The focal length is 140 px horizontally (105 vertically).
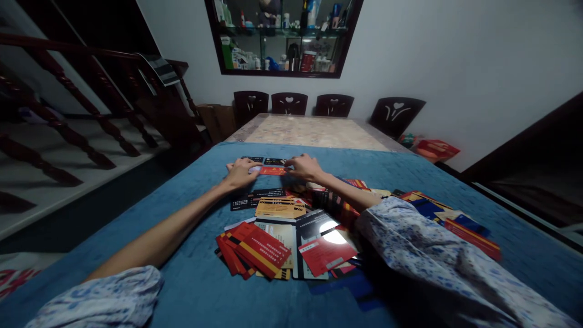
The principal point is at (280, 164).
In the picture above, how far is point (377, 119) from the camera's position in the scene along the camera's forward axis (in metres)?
1.632

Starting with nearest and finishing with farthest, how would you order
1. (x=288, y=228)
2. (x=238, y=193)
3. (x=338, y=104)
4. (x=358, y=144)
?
(x=288, y=228) < (x=238, y=193) < (x=358, y=144) < (x=338, y=104)

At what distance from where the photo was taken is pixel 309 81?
1563 mm

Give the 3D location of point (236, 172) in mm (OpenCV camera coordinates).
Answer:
(-106, 25, 342)

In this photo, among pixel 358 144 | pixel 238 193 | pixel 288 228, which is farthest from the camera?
pixel 358 144

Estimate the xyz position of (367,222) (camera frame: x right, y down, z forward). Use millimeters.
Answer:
(140, 124, 231)

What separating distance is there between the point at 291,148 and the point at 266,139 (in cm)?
17.0

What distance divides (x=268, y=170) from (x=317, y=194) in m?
0.195

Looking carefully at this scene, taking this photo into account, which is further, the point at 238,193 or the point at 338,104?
the point at 338,104

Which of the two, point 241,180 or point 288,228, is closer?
point 288,228

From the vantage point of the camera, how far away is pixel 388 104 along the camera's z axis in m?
1.542

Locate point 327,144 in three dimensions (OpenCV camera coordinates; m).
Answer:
(0.233, -0.135, 0.721)

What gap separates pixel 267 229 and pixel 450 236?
26.6 cm

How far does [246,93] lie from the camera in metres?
1.655

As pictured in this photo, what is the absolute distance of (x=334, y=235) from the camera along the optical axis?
27.3 centimetres

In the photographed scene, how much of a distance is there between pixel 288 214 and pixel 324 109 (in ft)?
5.706

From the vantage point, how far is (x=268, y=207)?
335 millimetres

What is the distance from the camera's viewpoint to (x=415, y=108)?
1.398 meters

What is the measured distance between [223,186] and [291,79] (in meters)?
1.814

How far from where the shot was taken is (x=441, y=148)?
1635 mm

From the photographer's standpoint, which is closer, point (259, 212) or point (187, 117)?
point (259, 212)

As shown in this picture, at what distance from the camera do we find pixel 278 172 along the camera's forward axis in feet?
1.569

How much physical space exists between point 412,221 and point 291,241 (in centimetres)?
19.4
